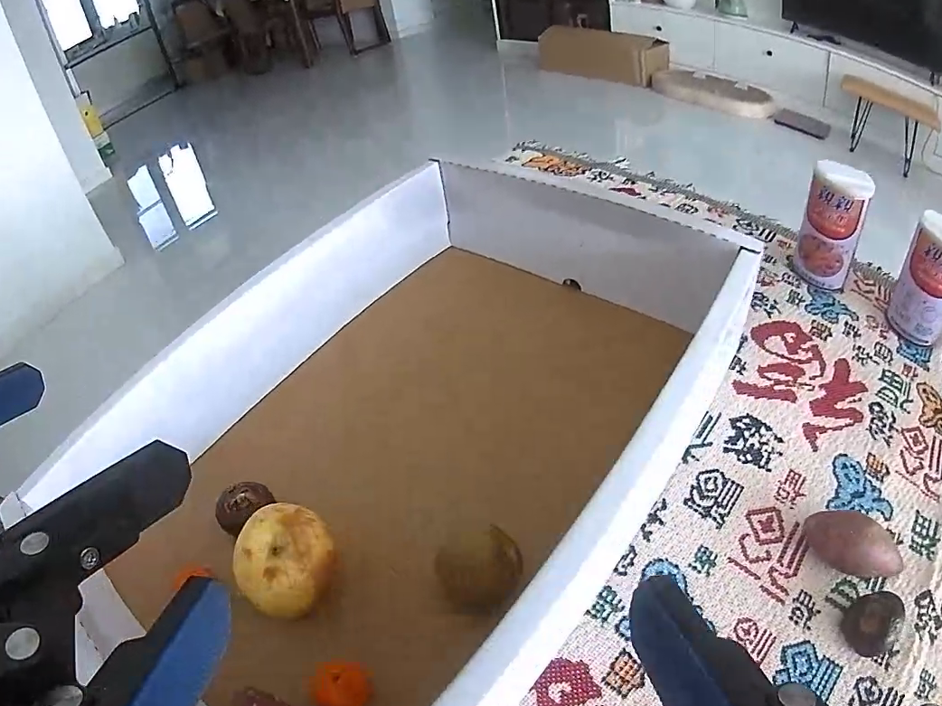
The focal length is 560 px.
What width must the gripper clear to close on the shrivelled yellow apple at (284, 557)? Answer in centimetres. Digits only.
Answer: 6.1
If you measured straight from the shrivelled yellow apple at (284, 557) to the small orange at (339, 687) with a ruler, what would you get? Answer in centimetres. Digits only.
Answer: 7.9
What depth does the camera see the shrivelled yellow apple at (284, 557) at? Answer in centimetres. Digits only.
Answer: 30.3
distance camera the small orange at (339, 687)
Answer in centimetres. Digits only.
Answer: 27.7
